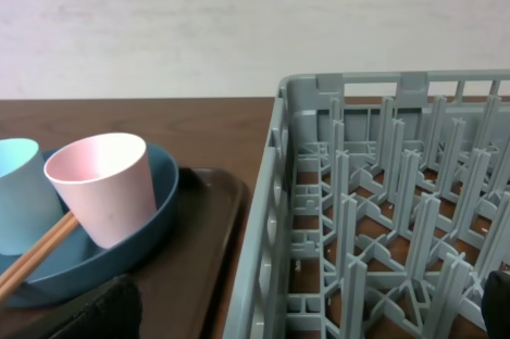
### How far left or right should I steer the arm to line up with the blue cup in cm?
left: 23.4 centimeters

